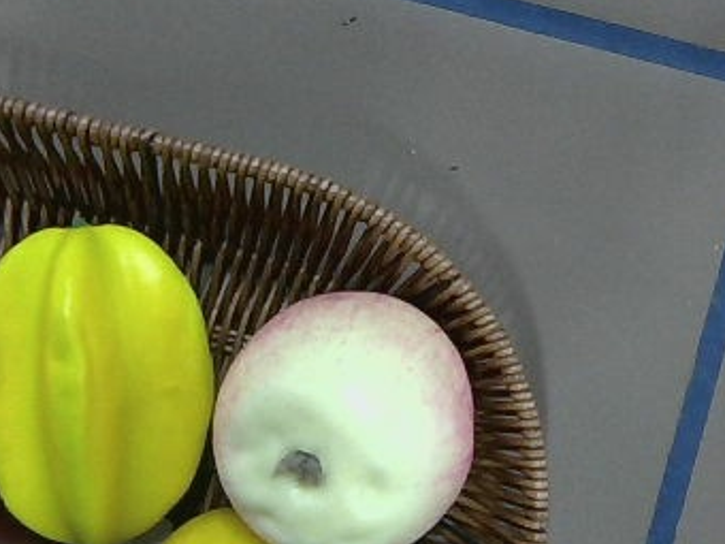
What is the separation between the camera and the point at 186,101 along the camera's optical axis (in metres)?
0.364

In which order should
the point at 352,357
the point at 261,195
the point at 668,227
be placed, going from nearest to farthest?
the point at 352,357 < the point at 261,195 < the point at 668,227

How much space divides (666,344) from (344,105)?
0.148m

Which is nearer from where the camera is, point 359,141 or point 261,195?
point 261,195

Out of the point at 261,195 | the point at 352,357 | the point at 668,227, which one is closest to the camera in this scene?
the point at 352,357

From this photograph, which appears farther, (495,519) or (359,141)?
(359,141)

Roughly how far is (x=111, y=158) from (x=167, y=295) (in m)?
0.050

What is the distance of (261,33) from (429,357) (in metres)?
0.139

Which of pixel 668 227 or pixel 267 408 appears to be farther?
pixel 668 227

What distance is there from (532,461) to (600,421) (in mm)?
51

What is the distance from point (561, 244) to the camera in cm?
35.7

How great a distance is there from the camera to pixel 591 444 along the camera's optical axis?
363 millimetres

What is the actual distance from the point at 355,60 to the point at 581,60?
0.082m

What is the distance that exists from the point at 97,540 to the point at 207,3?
18.7cm

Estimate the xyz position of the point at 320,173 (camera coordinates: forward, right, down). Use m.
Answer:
(0.362, -0.015, -0.036)

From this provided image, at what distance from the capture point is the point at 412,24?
35.4 centimetres

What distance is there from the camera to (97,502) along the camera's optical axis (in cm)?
31.2

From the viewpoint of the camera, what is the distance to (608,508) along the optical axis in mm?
365

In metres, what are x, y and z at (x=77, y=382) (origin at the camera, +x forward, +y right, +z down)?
(0.302, -0.083, 0.032)

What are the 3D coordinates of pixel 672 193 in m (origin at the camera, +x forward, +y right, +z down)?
(0.351, 0.114, -0.029)

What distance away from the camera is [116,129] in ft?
1.055

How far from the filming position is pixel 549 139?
0.354 m

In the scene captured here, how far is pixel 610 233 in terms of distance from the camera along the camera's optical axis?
0.355 m
